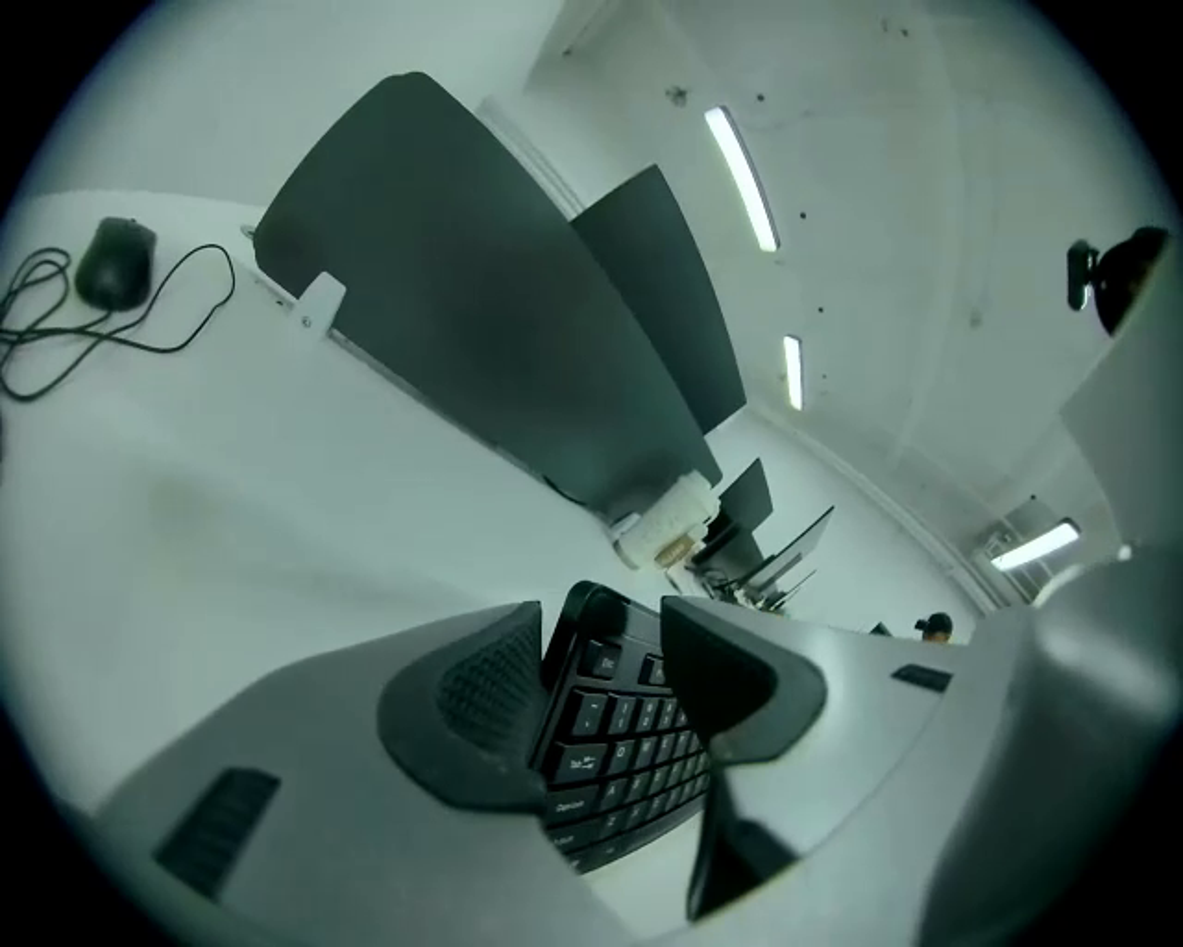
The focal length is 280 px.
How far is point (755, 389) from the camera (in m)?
4.642
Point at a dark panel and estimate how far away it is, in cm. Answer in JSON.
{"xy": [464, 317], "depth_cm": 25.7}
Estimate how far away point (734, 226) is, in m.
2.310
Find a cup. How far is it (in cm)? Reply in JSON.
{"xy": [666, 520], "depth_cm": 45.2}
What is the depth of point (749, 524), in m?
1.246
